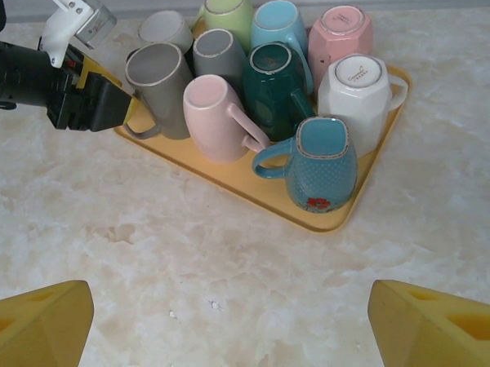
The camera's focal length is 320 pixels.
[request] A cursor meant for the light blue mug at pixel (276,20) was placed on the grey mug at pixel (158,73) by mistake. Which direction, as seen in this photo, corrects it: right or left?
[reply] right
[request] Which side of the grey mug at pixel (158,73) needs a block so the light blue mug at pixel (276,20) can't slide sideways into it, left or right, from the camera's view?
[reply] right
